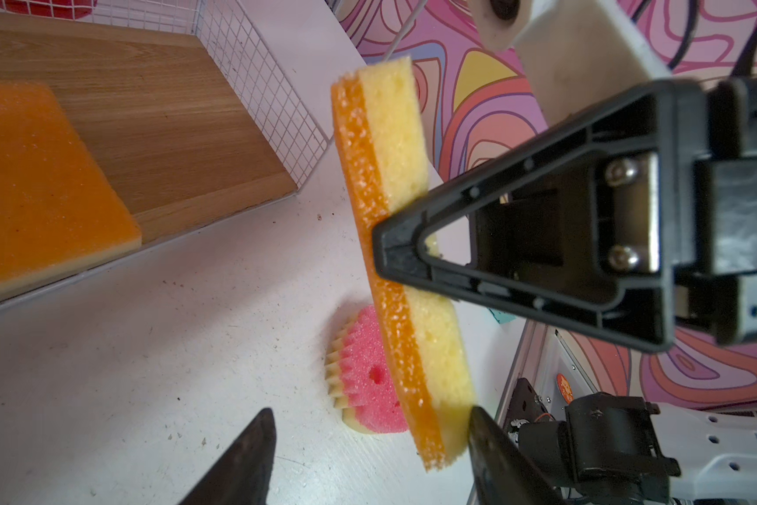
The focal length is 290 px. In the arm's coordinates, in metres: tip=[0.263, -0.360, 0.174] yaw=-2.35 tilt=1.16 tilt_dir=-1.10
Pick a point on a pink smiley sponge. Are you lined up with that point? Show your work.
Pink smiley sponge: at (366, 379)
Going straight down, the gripper lands at: (227, 450)
Gap right in the image: about 0.090 m
Gap up in the image: about 0.048 m
Image right, in the arm's axes = (cos(yaw), sin(yaw)) = (cos(-2.35), sin(-2.35)) = (-0.703, -0.711)
Image up, in the arm's axes = (-sin(yaw), cos(yaw)) = (0.711, -0.703)
Move = gap right * image right + gap up * image up = 0.090 * (-0.703, -0.711) + 0.048 * (0.711, -0.703) = (-0.029, -0.098) m
Goal = tip + move = (0.263, -0.360) + (-0.029, -0.098) = (0.234, -0.458) m
Length of the move = sqrt((-0.029)^2 + (-0.098)^2) = 0.102 m
Lined up (within 0.02 m)? 0.102 >= 0.02, so no
